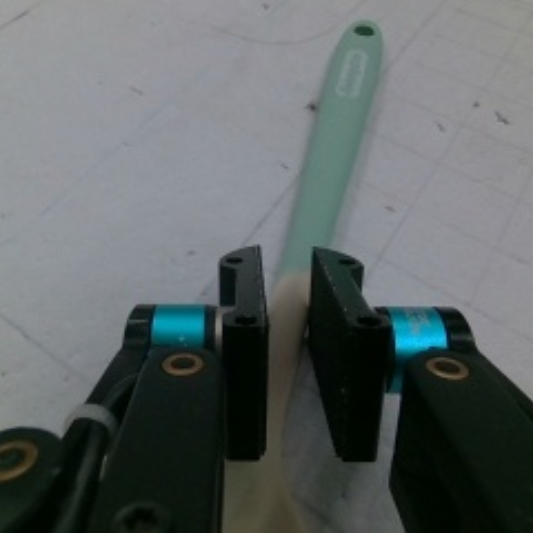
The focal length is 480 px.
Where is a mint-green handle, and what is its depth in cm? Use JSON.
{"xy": [349, 85], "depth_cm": 15.3}
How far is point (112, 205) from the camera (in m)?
0.131
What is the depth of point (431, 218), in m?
0.130
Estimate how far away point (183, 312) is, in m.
0.084
